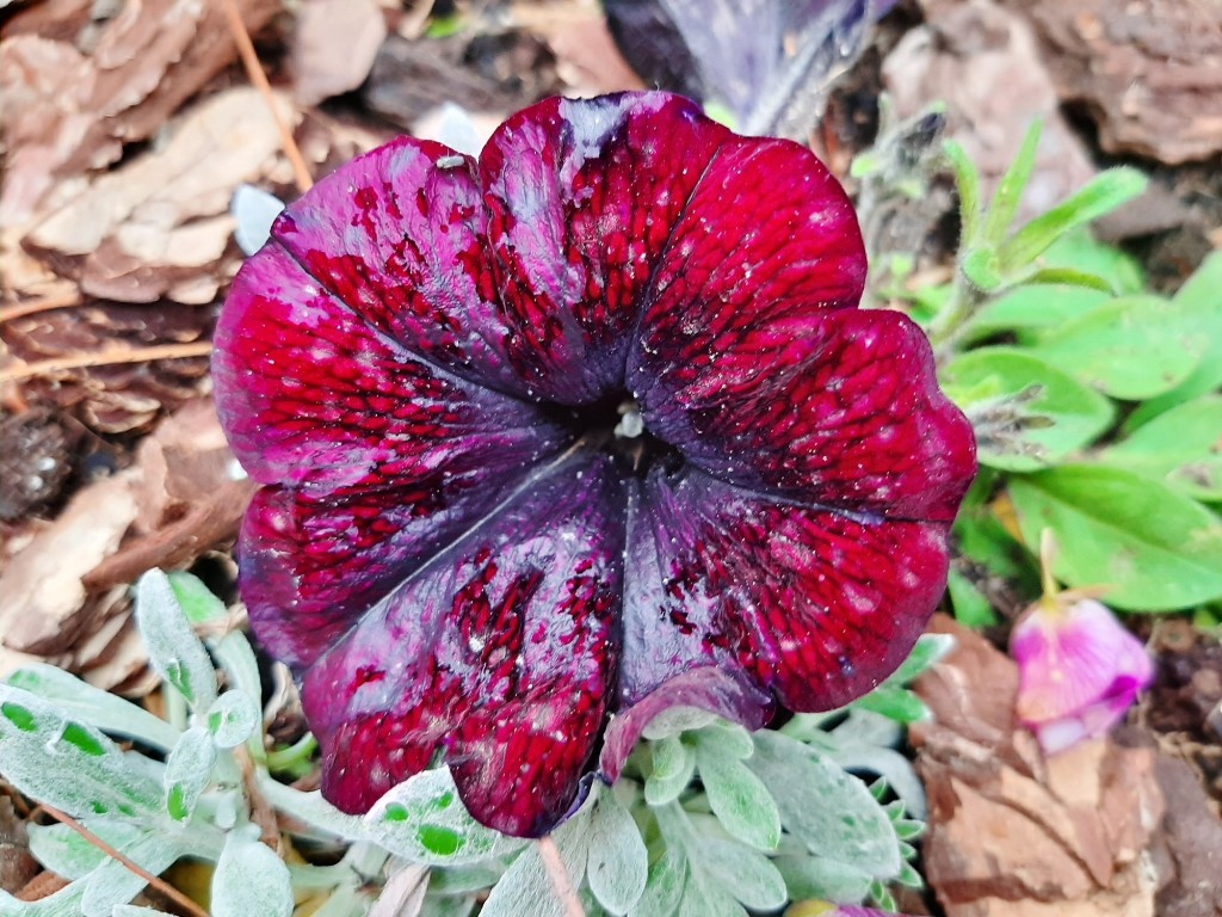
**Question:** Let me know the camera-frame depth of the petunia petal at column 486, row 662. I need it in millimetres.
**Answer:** It's roughly 153 mm from the lens.

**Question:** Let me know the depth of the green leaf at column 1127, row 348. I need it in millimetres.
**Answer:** It's roughly 209 mm from the lens.

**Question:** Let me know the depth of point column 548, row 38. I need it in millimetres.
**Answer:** It's roughly 235 mm from the lens.

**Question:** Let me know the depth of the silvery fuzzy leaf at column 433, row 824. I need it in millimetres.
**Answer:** It's roughly 152 mm from the lens.

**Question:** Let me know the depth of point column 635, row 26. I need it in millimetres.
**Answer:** It's roughly 231 mm from the lens.

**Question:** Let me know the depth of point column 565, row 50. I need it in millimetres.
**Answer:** It's roughly 234 mm from the lens.

